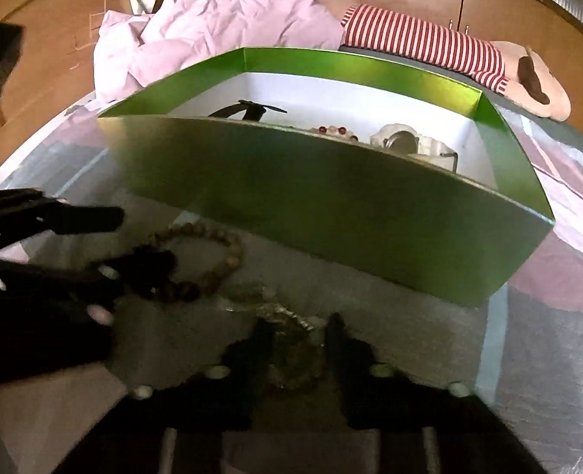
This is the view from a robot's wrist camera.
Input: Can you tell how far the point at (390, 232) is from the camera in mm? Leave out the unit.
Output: 110
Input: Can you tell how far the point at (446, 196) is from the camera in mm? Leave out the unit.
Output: 84
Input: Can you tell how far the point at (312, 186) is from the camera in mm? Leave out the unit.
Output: 110
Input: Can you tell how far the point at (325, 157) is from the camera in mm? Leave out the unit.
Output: 96
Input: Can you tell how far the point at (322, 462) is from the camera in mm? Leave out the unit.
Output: 79
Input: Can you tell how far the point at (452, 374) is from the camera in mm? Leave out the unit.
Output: 99
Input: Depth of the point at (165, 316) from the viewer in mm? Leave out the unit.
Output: 124
